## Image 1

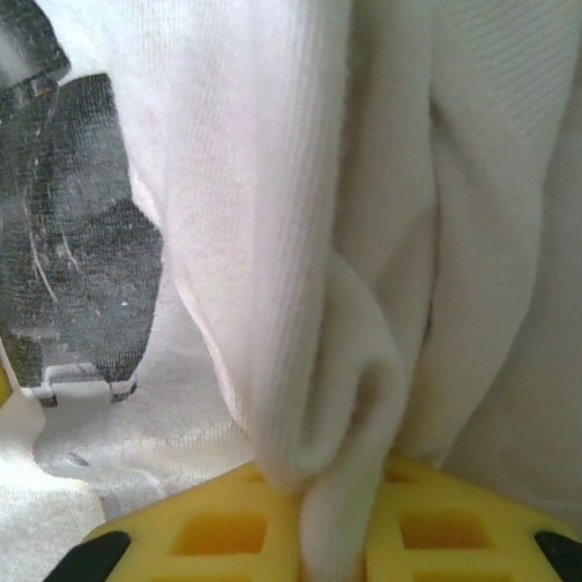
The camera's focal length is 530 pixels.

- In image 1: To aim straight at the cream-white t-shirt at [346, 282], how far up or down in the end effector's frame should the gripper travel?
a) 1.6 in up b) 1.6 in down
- a
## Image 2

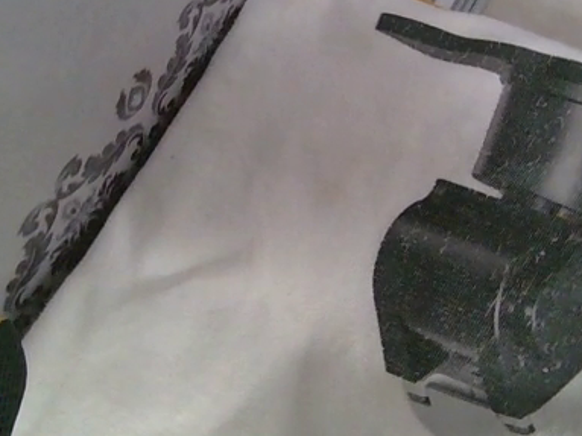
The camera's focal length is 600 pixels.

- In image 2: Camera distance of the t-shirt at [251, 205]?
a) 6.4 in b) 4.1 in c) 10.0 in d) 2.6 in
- a
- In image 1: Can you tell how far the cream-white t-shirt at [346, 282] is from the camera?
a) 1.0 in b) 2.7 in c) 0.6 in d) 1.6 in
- b
